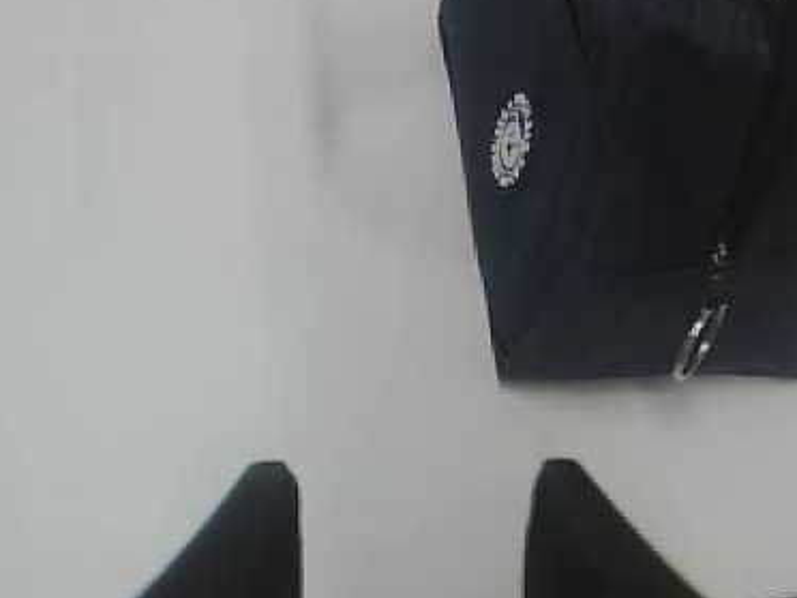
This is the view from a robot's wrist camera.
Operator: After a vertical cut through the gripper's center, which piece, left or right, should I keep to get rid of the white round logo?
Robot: left
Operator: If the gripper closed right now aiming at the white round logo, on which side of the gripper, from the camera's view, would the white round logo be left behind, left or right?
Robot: right
